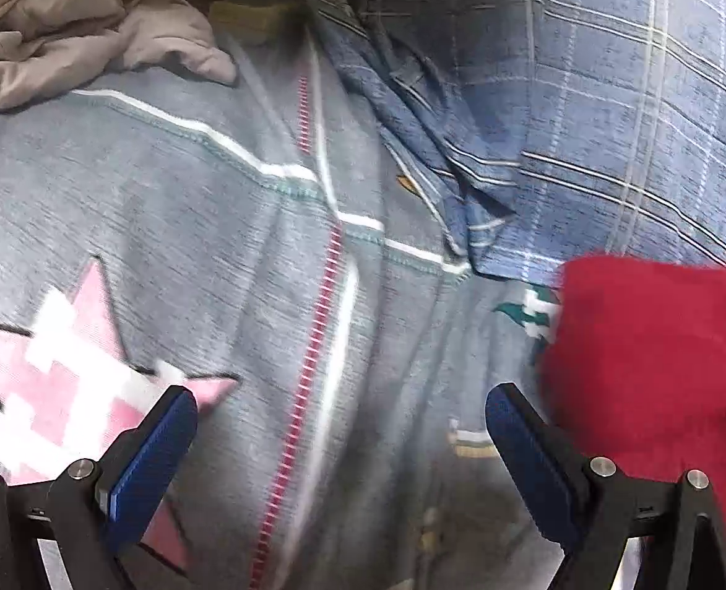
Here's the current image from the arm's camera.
<question>Pixel x=60, y=346 is how far from the camera? I need it in mm.</question>
<answer>Depth: 98 mm.</answer>
<question>How far into the scene is the blue plaid cloth at x=585, y=75, counting from the camera? I need it in mm.</question>
<answer>It's roughly 245 mm from the lens.</answer>
<question>how about pixel x=410, y=247, is it farther than 320 mm from the camera
True or false?</question>
<answer>false</answer>
<question>Point to the pink star, then give the depth in mm.</question>
<answer>x=59, y=366, 95 mm</answer>
